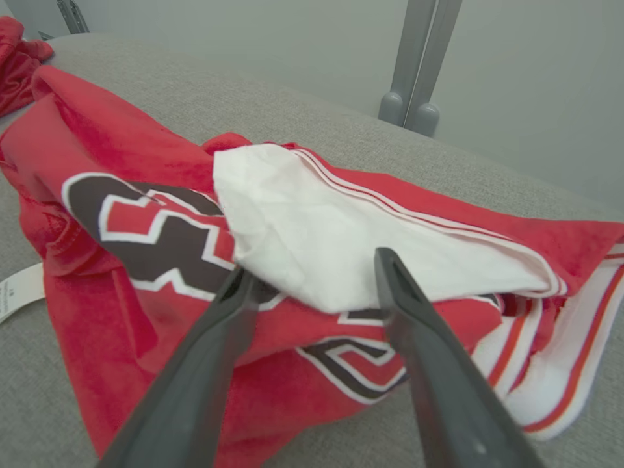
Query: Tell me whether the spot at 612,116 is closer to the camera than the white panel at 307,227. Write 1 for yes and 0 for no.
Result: 0
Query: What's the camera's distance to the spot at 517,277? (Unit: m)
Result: about 0.13 m
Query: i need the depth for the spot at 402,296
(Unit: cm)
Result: about 9 cm
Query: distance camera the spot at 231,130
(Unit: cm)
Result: about 26 cm
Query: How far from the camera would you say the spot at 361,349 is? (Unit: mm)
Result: about 96 mm
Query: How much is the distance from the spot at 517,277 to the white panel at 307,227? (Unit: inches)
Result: about 3 in
